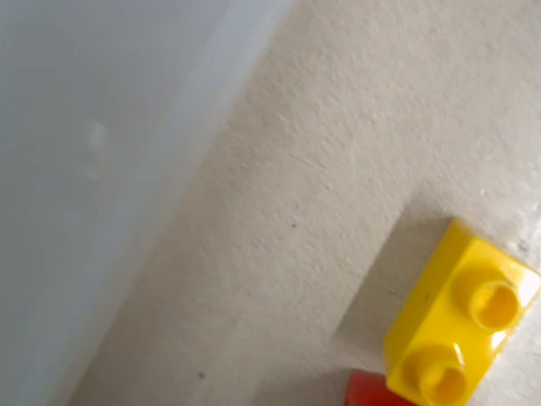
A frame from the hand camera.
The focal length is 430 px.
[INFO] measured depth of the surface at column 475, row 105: 8.2 centimeters
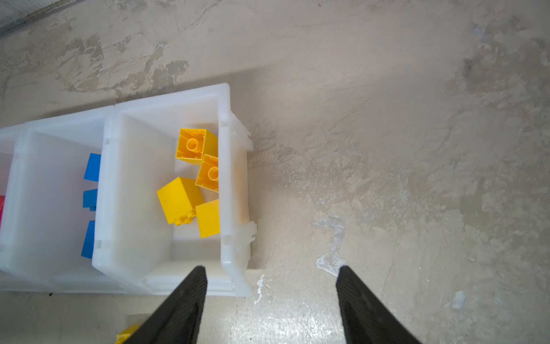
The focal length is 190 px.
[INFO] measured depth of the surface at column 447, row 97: 20.6 centimeters
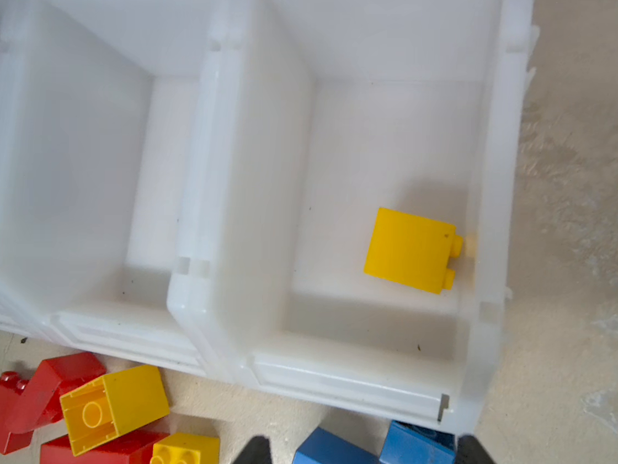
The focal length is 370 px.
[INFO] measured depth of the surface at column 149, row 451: 23.6 centimeters
